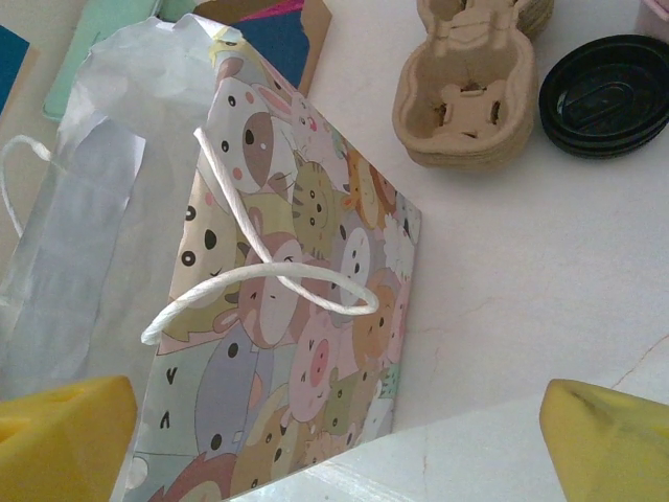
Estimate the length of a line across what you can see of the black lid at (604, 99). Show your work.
Real size ~ 9.2 cm
Opposite edges: (604, 39), (604, 157)
Size in pixels = 157 - 39 = 118 px
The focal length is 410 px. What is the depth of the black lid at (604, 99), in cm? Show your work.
Depth = focal length * real size / size in pixels = 410 * 9.2 / 118 = 32.0 cm
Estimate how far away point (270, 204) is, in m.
0.19
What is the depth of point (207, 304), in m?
0.15
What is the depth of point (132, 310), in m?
0.26
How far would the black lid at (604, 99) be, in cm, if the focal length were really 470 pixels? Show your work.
Depth = focal length * real size / size in pixels = 470 * 9.2 / 118 = 36.6 cm
